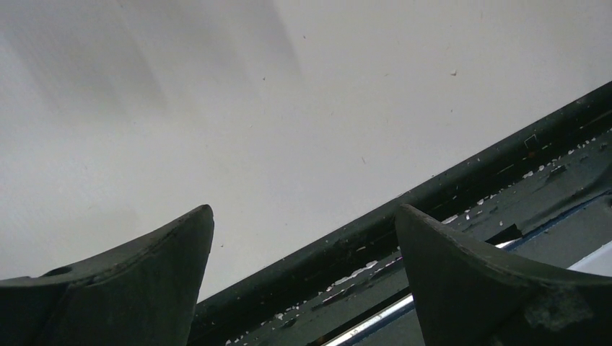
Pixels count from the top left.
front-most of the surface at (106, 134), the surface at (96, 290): The surface at (96, 290)
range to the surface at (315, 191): 227 mm
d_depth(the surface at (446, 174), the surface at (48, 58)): 90 mm
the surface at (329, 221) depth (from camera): 236 mm
